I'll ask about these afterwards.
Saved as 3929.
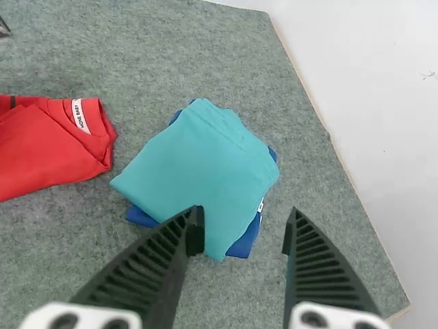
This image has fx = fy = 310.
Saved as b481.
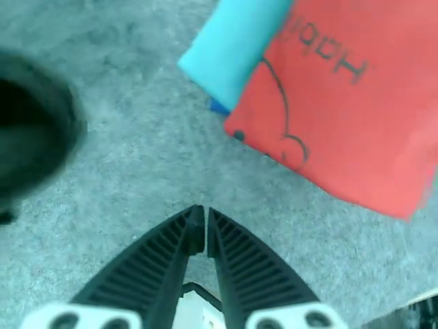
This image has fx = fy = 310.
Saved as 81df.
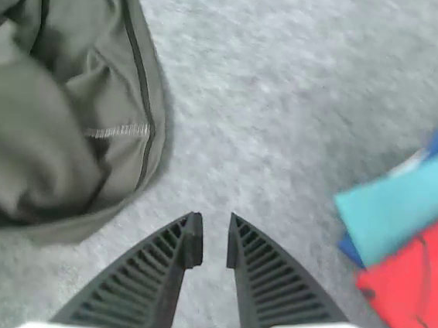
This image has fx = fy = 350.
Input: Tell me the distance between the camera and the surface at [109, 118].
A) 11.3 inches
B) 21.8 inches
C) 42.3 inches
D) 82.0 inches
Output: A) 11.3 inches
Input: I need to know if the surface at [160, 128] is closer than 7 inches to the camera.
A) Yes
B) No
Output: B) No
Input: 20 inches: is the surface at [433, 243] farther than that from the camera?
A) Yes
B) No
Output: B) No
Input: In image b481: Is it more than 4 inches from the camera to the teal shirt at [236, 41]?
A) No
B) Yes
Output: B) Yes
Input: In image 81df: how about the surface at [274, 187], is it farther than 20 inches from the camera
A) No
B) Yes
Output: A) No
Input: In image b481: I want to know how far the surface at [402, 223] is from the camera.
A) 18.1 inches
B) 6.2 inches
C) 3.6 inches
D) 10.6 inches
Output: D) 10.6 inches
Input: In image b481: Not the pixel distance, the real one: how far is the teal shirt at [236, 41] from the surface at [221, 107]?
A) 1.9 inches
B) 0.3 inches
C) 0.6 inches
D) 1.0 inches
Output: A) 1.9 inches
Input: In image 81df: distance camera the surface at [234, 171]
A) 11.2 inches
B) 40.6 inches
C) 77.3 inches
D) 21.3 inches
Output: A) 11.2 inches
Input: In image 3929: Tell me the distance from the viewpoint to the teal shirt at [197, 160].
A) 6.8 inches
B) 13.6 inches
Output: B) 13.6 inches
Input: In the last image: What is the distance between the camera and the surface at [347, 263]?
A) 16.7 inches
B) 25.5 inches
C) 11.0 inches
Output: C) 11.0 inches
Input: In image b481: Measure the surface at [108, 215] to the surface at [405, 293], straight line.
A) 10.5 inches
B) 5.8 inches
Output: A) 10.5 inches
